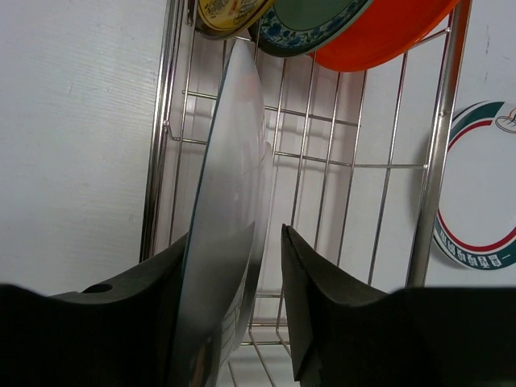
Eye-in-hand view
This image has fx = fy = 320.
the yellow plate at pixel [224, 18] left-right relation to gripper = left
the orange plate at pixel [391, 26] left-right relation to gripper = right
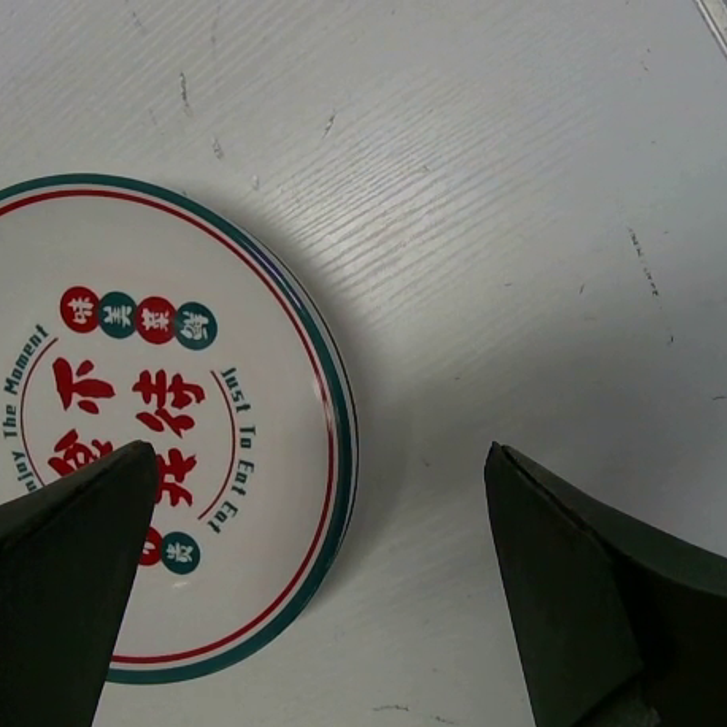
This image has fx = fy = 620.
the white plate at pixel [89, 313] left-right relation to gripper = left
